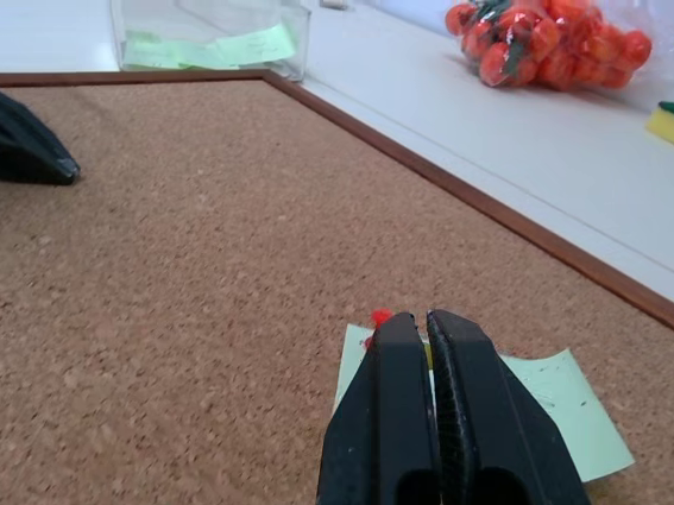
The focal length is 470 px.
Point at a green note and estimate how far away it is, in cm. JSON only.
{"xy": [270, 44], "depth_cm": 40.0}
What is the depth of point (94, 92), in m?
0.27
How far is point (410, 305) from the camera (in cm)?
16.5
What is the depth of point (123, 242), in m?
0.16
